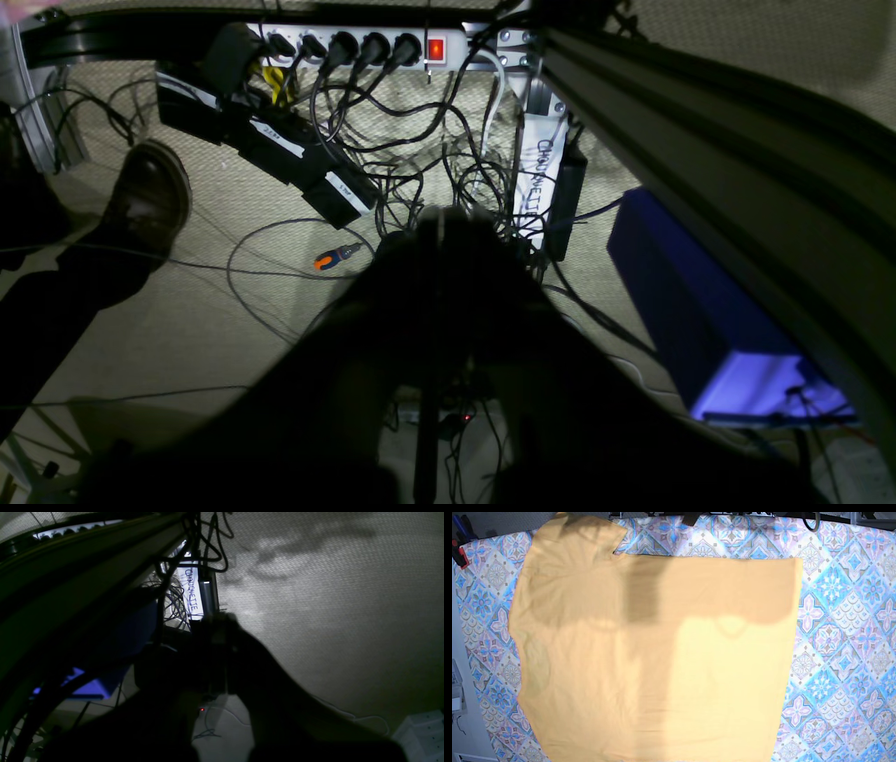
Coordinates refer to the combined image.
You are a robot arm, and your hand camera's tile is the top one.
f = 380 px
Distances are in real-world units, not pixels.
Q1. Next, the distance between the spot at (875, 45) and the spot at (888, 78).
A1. 3.9 cm

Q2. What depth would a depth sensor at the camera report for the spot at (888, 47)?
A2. 33.6 cm

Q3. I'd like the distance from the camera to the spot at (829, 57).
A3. 34.6 cm

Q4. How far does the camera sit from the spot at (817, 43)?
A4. 34.1 cm

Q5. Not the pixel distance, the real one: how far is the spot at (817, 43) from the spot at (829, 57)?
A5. 1.9 cm

